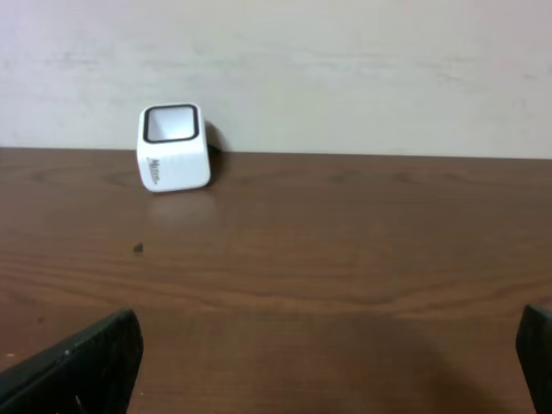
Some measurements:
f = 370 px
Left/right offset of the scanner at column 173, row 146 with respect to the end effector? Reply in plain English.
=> The arm's lateral step to align the jaws with the scanner at column 173, row 146 is 19.6 cm to the left.
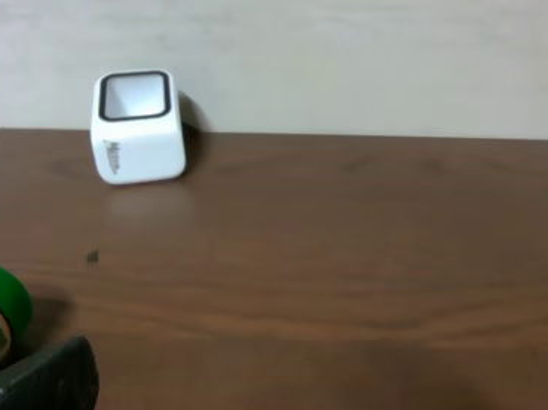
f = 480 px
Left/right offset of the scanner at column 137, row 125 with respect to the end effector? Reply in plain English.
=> The arm's lateral step to align the jaws with the scanner at column 137, row 125 is 19.6 cm to the left.
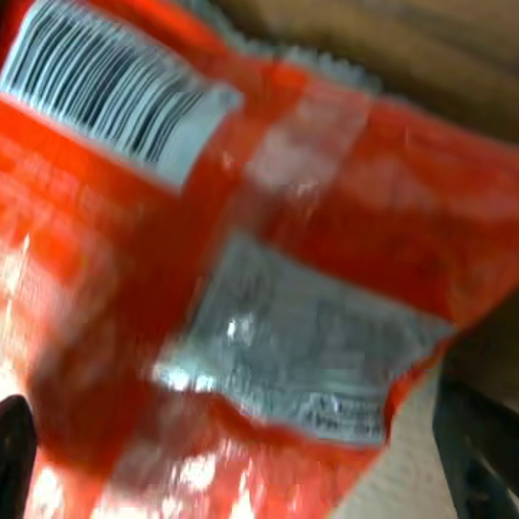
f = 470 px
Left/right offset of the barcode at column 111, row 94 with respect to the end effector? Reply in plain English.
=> The arm's lateral step to align the jaws with the barcode at column 111, row 94 is 1.8 cm to the left.
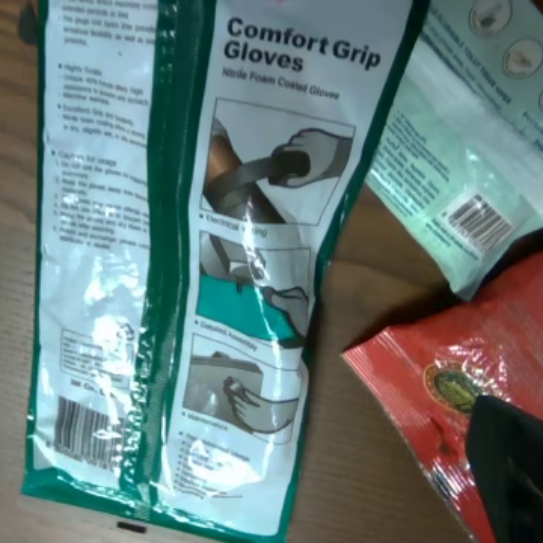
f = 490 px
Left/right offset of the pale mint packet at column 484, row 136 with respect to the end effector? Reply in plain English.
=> The arm's lateral step to align the jaws with the pale mint packet at column 484, row 136 is 9.6 cm to the right.
